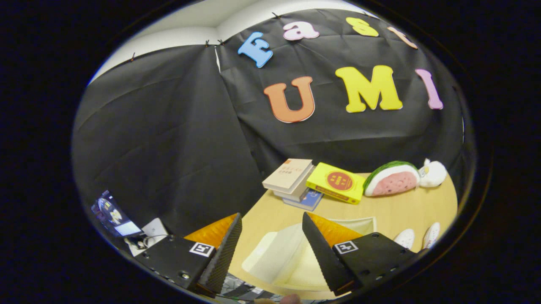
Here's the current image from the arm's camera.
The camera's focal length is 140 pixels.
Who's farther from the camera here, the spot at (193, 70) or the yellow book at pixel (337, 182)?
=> the spot at (193, 70)
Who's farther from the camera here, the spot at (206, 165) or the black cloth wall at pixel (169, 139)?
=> the spot at (206, 165)
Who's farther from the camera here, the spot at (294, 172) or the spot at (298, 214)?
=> the spot at (294, 172)
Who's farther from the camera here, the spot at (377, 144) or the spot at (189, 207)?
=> the spot at (189, 207)
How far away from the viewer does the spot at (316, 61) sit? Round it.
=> 60 centimeters
